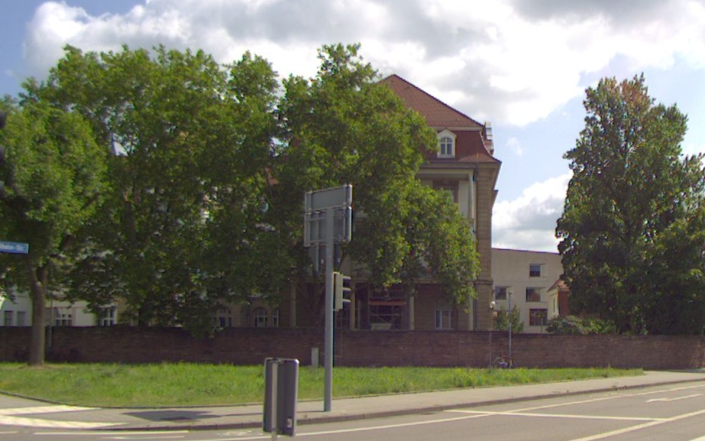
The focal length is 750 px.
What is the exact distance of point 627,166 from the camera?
55.1 metres

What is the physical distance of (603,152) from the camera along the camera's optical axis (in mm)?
59763

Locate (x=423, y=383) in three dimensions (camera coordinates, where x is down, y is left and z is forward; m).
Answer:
(5.01, -2.29, 23.74)

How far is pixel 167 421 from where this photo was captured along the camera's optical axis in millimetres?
14804

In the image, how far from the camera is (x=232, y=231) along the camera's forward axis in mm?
43601

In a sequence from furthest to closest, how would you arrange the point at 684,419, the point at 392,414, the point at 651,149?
the point at 651,149
the point at 392,414
the point at 684,419

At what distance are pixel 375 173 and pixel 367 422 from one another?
3106 centimetres

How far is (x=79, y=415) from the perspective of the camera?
15.4 metres

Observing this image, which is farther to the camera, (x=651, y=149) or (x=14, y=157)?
(x=651, y=149)

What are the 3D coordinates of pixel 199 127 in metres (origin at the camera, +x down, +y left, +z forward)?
(-6.00, 10.20, 54.80)

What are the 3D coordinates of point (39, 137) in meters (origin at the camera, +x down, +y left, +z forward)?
(-2.81, 11.32, 30.21)

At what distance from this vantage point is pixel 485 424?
44.5ft

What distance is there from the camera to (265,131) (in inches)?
1757

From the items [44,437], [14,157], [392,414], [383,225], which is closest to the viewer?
[44,437]

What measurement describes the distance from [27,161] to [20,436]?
70.6ft

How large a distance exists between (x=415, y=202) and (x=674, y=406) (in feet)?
104

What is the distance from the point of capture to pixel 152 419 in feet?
49.0

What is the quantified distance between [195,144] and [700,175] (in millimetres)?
37987

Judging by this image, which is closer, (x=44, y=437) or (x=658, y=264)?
(x=44, y=437)

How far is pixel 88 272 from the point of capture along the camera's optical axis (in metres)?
48.9

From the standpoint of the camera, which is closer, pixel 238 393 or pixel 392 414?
pixel 392 414

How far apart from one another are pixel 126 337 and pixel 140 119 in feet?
45.1

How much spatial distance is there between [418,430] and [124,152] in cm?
3694
